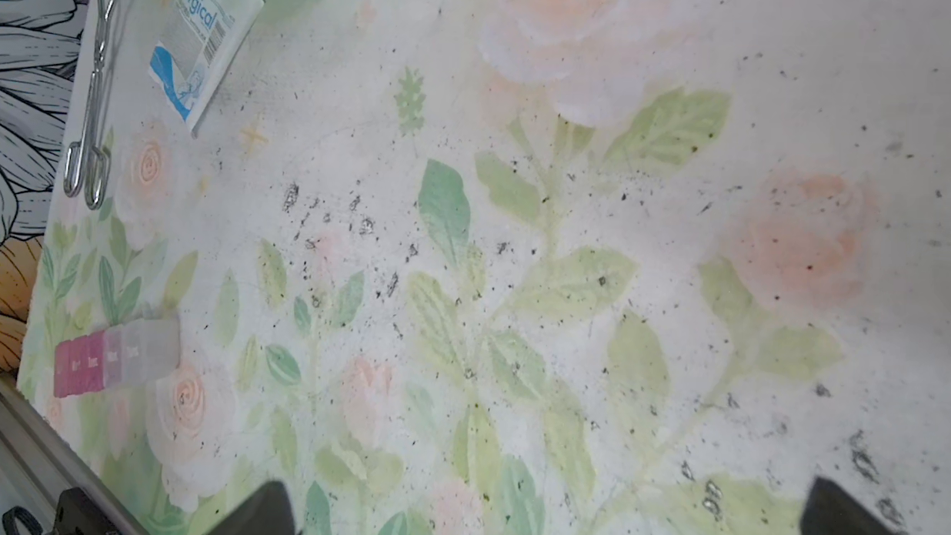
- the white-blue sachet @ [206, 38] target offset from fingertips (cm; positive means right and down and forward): [-24, -2, 33]
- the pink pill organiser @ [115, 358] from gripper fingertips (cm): 41
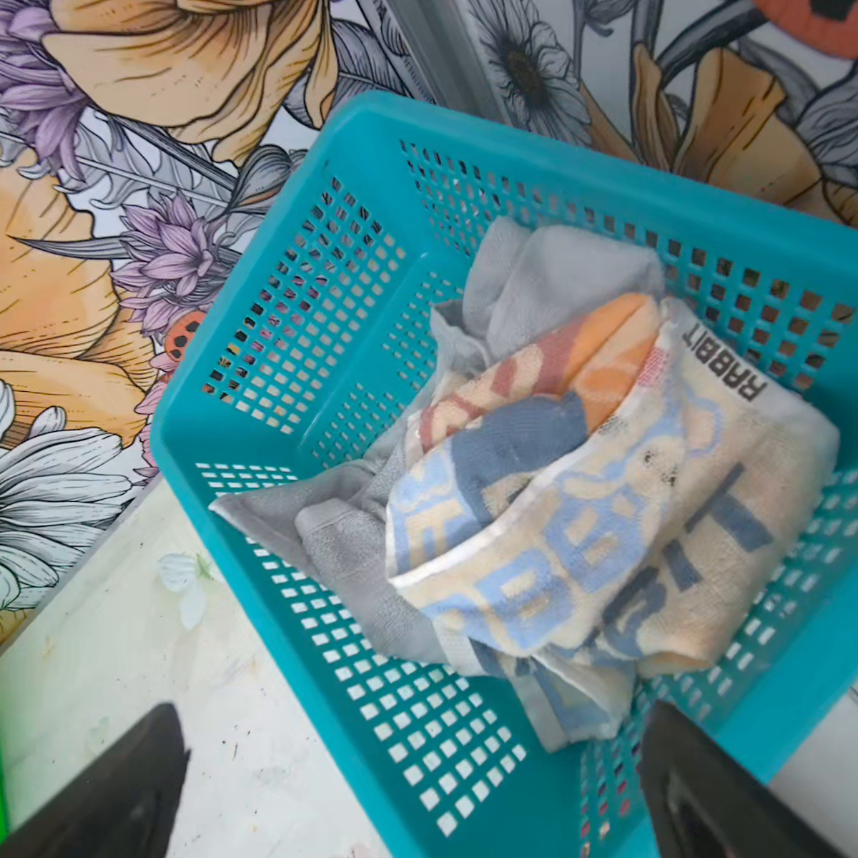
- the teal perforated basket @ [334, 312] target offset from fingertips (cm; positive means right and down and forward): [-6, -1, 31]
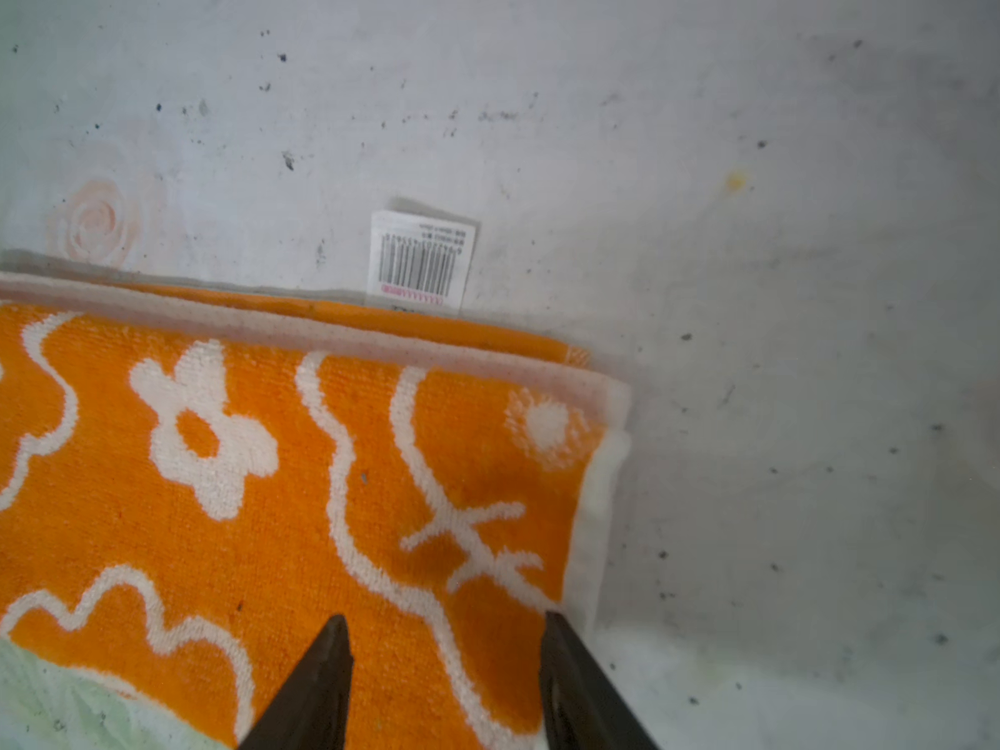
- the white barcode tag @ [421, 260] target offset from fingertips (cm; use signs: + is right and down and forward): [-1, -7, 7]
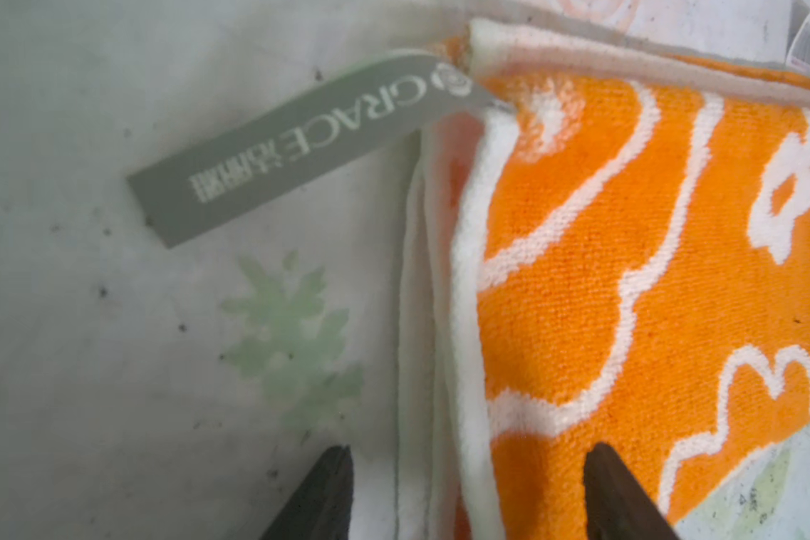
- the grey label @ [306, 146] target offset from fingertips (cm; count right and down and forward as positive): [-2, -6, 1]
